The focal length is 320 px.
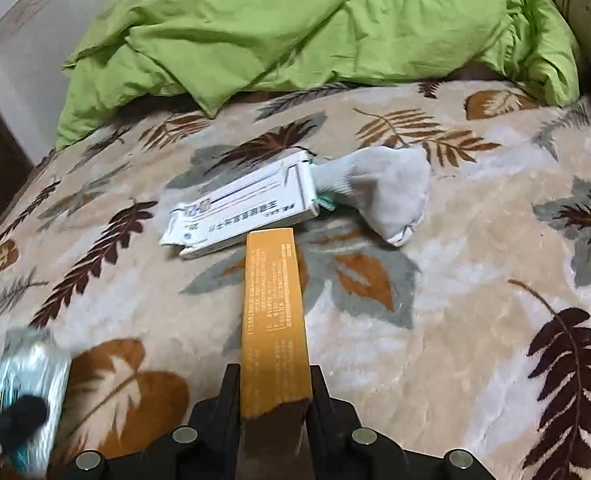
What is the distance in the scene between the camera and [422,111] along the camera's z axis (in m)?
0.353

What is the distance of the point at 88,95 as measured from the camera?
19.89 inches

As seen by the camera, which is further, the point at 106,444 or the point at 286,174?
the point at 286,174

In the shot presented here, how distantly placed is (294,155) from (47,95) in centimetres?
105.0

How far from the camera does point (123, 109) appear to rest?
569mm

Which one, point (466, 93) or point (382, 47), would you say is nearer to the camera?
point (466, 93)

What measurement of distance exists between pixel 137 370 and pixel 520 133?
43.1cm

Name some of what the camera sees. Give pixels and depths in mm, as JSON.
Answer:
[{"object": "narrow orange cardboard box", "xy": [275, 318], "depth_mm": 118}, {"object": "leaf-patterned beige blanket", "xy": [486, 294], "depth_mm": 165}]

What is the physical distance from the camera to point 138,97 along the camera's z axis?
0.573 meters

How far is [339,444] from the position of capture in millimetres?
69

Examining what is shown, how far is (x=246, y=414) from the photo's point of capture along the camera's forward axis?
0.285 feet

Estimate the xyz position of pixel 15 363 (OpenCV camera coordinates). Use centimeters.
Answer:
(-14.4, 5.8, 10.9)

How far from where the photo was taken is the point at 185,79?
16.85 inches

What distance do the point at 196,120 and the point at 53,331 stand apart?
1.181ft

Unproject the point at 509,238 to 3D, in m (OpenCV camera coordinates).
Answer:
(0.151, -0.007, 0.191)

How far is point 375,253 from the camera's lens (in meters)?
0.207

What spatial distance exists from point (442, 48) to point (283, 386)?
520 millimetres

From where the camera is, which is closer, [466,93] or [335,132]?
[335,132]
